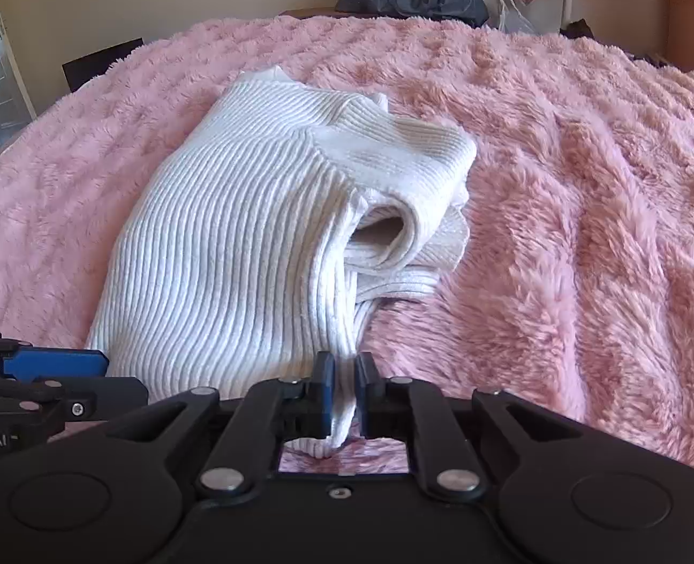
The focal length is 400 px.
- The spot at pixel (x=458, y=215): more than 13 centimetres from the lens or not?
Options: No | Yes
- Yes
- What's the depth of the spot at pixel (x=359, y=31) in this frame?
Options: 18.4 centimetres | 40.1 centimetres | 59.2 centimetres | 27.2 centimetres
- 59.2 centimetres
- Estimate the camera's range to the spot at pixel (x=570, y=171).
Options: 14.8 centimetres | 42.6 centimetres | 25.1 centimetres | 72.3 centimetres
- 25.1 centimetres
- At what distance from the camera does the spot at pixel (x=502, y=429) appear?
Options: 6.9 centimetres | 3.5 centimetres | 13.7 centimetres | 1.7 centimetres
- 6.9 centimetres
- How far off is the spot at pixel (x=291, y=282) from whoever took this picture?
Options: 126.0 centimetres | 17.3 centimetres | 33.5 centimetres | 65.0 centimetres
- 17.3 centimetres
